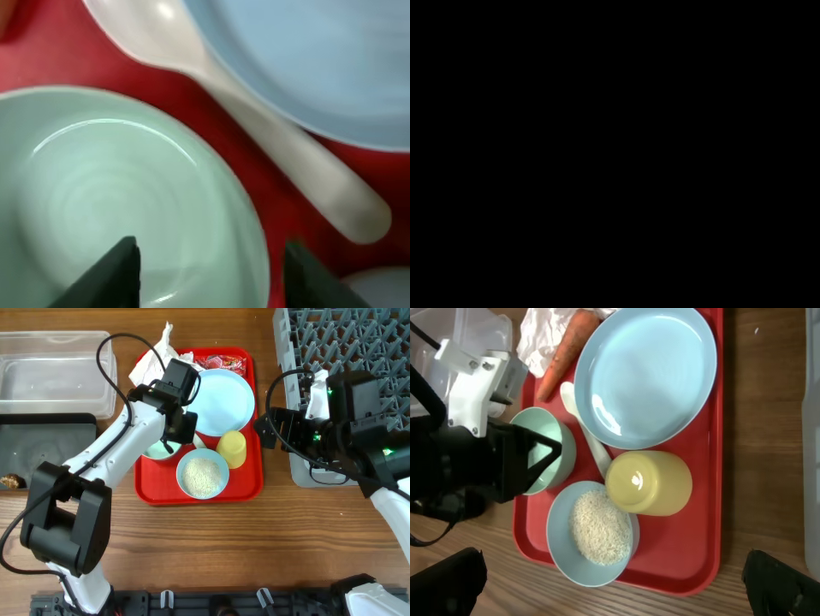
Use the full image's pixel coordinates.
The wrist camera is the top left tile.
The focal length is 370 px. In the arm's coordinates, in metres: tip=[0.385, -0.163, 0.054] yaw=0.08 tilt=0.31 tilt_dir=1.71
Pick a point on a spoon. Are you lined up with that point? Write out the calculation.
Spoon: pixel (225, 98)
Going straight down, the gripper lands at: (213, 203)
Offset right in the picture: about 0.004 m
Offset up in the picture: about 0.038 m
Picture right, in the arm's axes = (cos(yaw), sin(yaw)) = (cos(0.08), sin(0.08)) = (0.997, 0.080)
Picture up, in the arm's axes = (-sin(yaw), cos(yaw)) = (-0.080, 0.997)
Move = offset right * picture right + offset up * picture up = 0.004 * (0.997, 0.080) + 0.038 * (-0.080, 0.997) = (0.001, 0.038) m
Goal = tip + move = (0.385, -0.163) + (0.001, 0.038) = (0.386, -0.125) m
Length of the move = sqrt(0.001^2 + 0.038^2) = 0.038 m
Lined up (within 0.02 m)? 0.038 >= 0.02, so no
